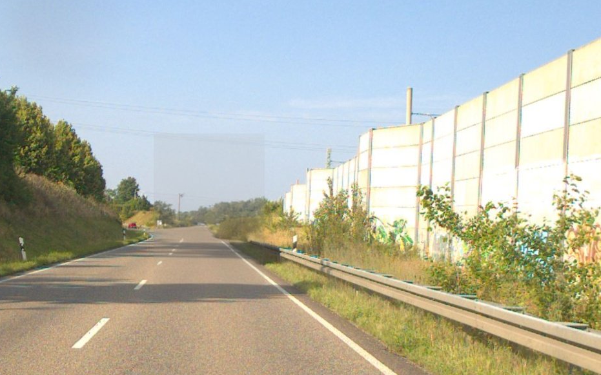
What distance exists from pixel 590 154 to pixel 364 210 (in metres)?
20.2

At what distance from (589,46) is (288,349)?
18.2m

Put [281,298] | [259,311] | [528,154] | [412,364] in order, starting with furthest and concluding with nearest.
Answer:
[528,154], [281,298], [259,311], [412,364]

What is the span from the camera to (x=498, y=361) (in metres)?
10.8

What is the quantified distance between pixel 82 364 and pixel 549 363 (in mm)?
4879

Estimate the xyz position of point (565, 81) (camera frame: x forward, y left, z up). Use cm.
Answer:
(3036, -751, 286)

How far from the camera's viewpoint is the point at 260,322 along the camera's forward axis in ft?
54.4

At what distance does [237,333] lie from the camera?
585 inches

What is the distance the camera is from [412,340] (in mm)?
13025

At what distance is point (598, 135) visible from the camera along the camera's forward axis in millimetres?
27594

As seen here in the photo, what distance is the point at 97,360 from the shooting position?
38.1ft

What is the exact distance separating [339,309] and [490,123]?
21.3 metres

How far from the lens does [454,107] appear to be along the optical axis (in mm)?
45022

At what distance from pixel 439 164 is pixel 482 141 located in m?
8.03

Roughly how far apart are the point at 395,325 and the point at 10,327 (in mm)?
5647

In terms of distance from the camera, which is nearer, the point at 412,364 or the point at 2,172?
the point at 412,364

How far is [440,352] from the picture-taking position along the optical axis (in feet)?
39.9

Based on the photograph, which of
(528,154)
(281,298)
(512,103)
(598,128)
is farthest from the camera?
(512,103)

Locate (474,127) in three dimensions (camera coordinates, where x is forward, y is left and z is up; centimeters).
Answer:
(4152, -678, 222)

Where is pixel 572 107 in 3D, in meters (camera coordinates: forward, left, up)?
(29.80, -7.57, 2.11)

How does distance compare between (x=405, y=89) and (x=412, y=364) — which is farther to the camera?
(x=405, y=89)

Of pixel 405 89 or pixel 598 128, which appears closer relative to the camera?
pixel 598 128

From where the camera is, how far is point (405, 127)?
2144 inches
